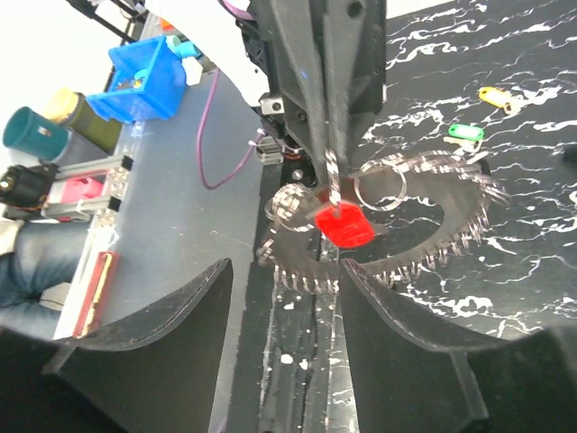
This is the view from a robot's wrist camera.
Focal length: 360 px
* **fingertip distance (the red key near [347, 227]) (cm):** 3.6
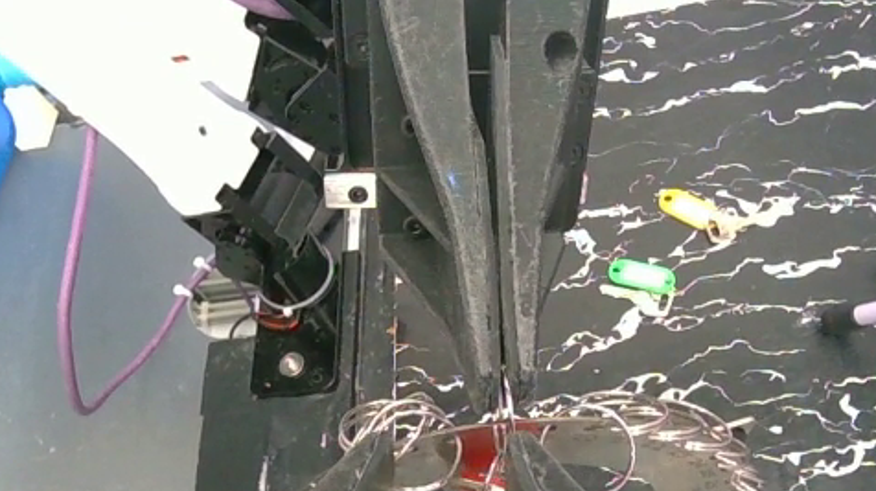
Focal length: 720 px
* **fingertip distance (the green key near [628, 273]) (cm):** 41.6
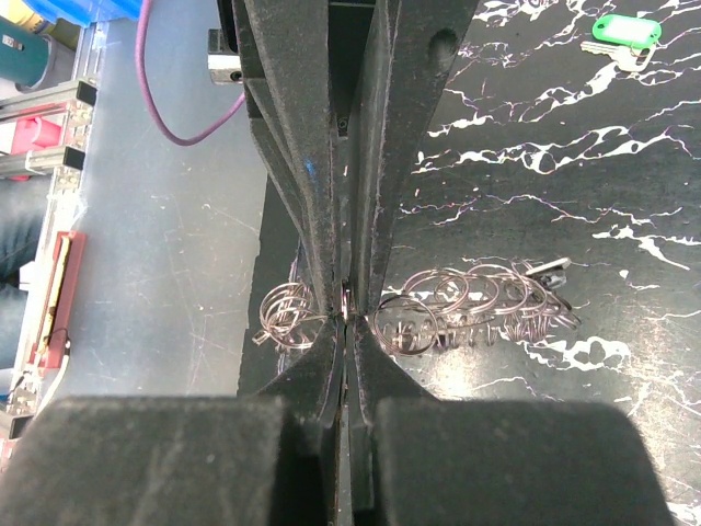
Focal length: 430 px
* **fingertip distance (the green key near [631, 32]) (cm):** 35.5
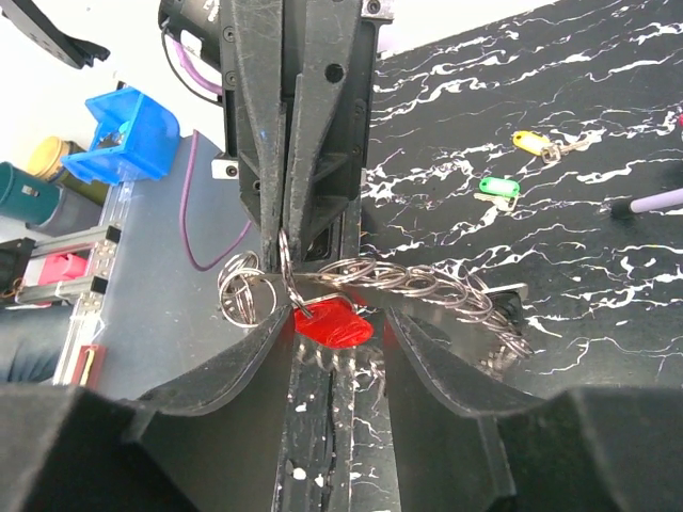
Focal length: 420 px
* **fingertip distance (the green key near [489, 186]) (cm):** 43.4
